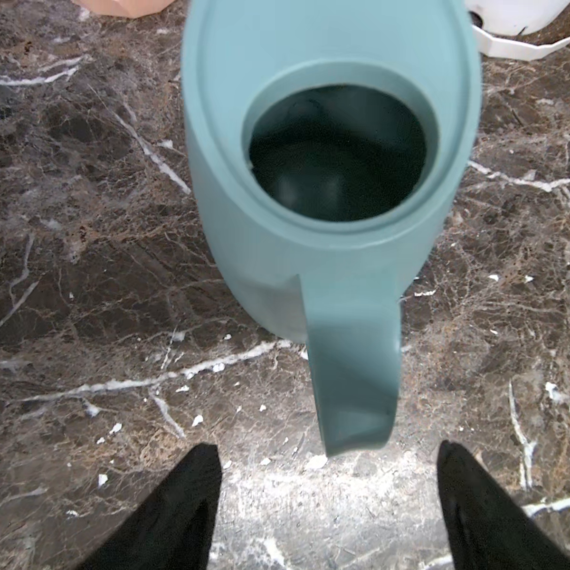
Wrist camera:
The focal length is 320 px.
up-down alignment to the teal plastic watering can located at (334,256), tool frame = Up by 6 cm.
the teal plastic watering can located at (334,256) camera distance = 8 cm.
